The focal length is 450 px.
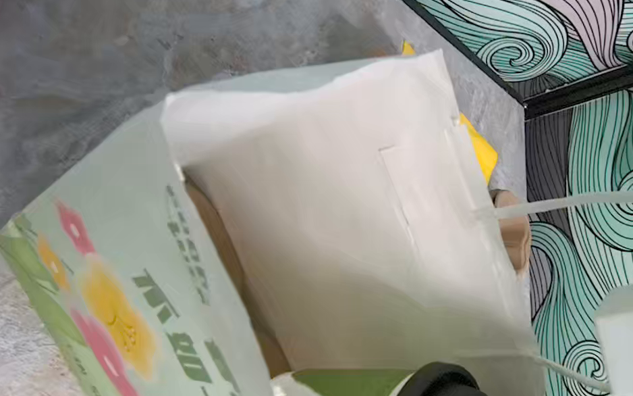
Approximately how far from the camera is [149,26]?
1.356 feet

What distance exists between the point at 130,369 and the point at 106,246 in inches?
2.61

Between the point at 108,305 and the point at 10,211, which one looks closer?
the point at 108,305

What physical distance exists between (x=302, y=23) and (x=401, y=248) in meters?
0.33

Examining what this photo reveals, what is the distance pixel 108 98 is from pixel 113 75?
0.02m

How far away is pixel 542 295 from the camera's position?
79.0 cm

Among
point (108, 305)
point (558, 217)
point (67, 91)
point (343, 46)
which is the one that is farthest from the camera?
point (558, 217)

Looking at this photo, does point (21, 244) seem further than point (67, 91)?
No

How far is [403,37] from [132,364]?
1.716 feet

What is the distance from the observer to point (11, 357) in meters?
0.32

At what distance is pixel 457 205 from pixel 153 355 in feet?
0.50

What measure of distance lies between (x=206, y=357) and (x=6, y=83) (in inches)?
10.44

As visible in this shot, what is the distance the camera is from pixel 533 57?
755 millimetres

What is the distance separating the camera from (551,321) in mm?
767

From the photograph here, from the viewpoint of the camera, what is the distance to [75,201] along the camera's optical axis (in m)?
0.20

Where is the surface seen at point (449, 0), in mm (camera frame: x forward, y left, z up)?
(678, -199, 272)

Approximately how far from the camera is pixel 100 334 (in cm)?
24.3

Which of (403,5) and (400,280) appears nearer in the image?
(400,280)

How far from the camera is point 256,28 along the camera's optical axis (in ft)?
1.56

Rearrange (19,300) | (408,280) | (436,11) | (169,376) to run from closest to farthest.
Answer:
(169,376)
(408,280)
(19,300)
(436,11)

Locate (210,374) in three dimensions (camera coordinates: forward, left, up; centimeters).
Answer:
(16.1, 3.3, -5.6)

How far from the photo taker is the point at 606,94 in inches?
30.24

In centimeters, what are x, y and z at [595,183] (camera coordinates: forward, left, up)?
(75.4, -51.6, 3.1)
